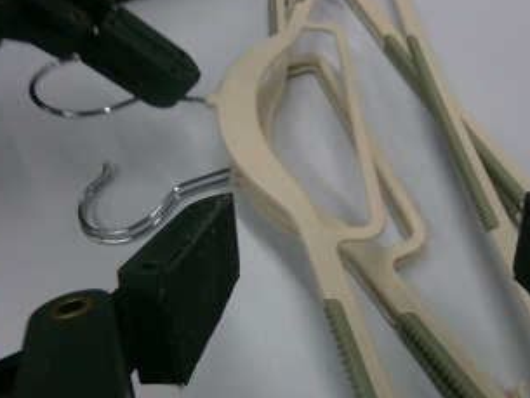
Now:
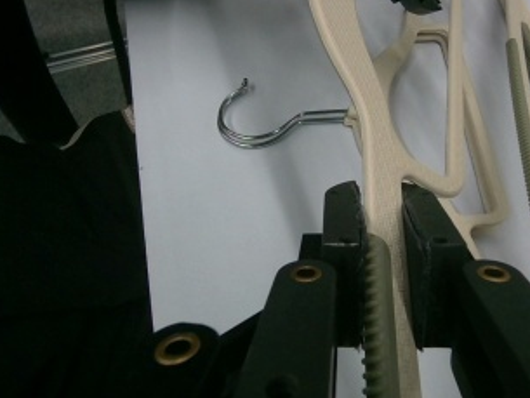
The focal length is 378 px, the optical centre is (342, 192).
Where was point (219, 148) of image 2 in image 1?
[89, 252]
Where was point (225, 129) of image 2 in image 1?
[90, 230]
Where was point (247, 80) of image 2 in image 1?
[108, 164]
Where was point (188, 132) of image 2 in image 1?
[44, 246]
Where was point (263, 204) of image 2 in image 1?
hidden
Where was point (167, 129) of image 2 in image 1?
[15, 250]
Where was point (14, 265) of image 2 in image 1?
out of view
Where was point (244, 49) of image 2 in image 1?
[99, 130]
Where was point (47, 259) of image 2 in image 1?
out of view
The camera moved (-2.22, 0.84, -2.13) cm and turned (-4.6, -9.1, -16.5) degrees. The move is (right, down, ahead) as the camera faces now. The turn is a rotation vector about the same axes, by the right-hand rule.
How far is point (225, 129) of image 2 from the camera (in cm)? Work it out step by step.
Same point in image 1: (90, 230)
Lens distortion: small
Corrected for the turn = (90, 230) rotated by (4.6, 9.1, 16.5) degrees = (172, 139)
Shift in x = 172 - 225 = -53 px
Pixels from centre = 172 - 342 = -170 px
Depth = (focal length * move right - pixels from centre * move ahead) / shift = (378 * (-2.22) - (-170) * (-2.13)) / (-53) = (-839.16 - 362.1) / (-53) = -1201.26 / (-53) = 22.7 cm
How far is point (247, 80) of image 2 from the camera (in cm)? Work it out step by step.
Same point in image 1: (108, 164)
Lens distortion: small
Corrected for the turn = (108, 164) rotated by (4.6, 9.1, 16.5) degrees = (201, 84)
Shift in x = 201 - 247 = -46 px
Pixels from centre = 201 - 342 = -141 px
Depth = (focal length * move right - pixels from centre * move ahead) / shift = (378 * (-2.22) - (-141) * (-2.13)) / (-46) = (-839.16 - 300.33) / (-46) = -1139.49 / (-46) = 24.8 cm
